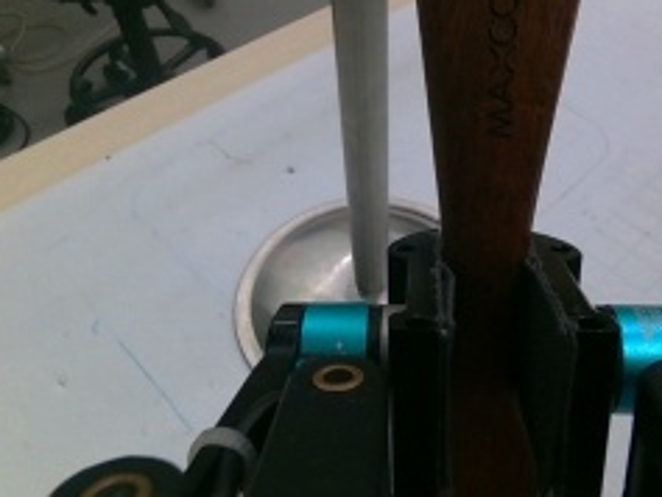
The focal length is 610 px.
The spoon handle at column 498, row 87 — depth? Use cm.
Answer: Approximately 7.9 cm.
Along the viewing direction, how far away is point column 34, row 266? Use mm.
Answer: Approximately 372 mm.
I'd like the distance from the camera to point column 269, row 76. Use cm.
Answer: Approximately 47.3 cm.
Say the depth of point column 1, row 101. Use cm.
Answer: Approximately 154.8 cm.
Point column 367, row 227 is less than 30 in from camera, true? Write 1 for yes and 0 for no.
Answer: 1
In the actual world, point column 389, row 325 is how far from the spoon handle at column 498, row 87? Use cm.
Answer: Approximately 3.5 cm.
